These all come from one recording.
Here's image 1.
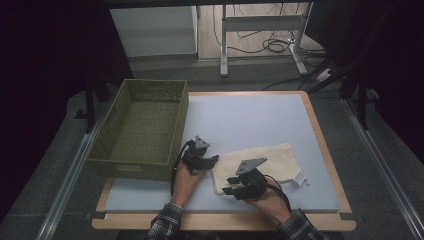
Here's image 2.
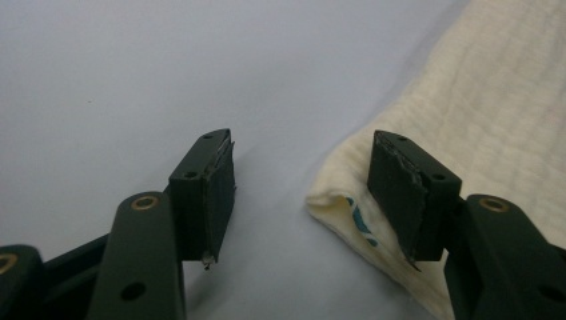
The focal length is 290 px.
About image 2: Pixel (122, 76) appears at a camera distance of 0.131m.
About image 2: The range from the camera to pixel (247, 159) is 0.114m.
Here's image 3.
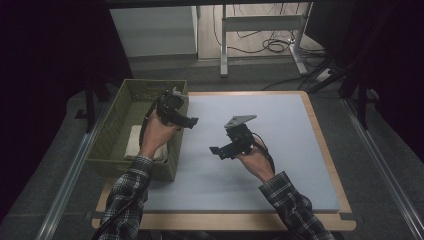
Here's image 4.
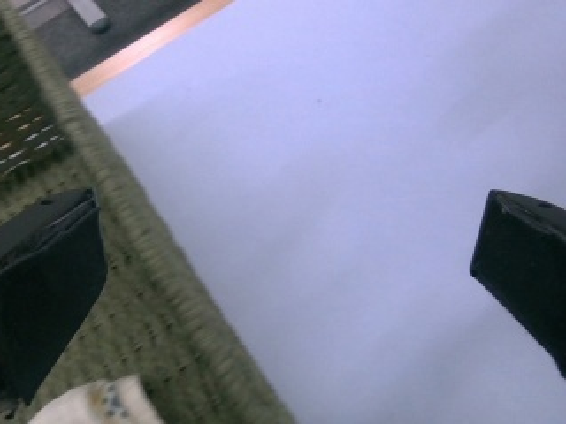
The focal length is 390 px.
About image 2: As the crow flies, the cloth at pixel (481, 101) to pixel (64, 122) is 0.178m.
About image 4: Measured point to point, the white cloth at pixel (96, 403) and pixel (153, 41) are 0.282m apart.
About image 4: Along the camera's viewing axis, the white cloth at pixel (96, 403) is 0.169m out.
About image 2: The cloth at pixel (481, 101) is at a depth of 0.127m.
